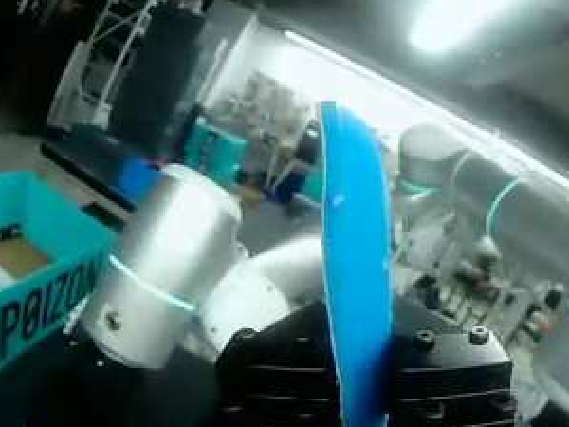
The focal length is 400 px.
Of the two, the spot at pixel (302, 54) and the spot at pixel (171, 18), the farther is the spot at pixel (302, 54).
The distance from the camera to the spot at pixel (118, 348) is 33 centimeters.
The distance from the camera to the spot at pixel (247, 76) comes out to 546 centimeters.
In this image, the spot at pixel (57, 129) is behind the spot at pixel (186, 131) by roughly 190 centimeters.
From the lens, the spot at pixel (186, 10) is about 176 centimeters away.
